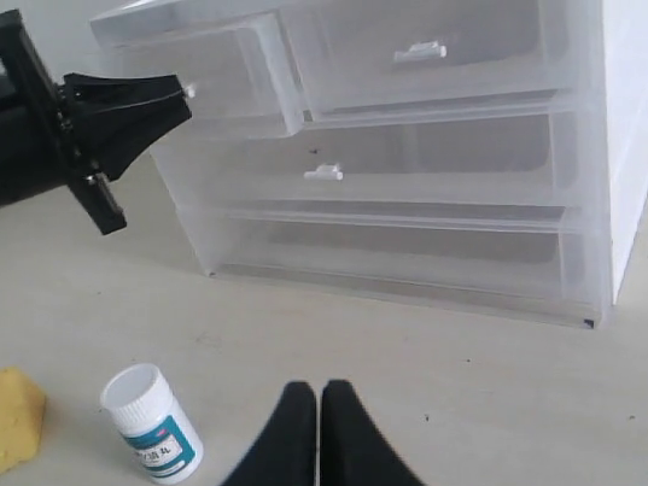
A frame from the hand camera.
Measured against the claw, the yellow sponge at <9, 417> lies left.
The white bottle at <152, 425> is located 9.8 inches from the end effector's fingertips.
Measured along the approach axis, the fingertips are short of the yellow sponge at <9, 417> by 10.6 inches.
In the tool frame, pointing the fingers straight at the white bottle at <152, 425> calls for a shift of 3.7 inches to the left and 5.3 inches down.
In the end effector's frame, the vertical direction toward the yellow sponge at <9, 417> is down.
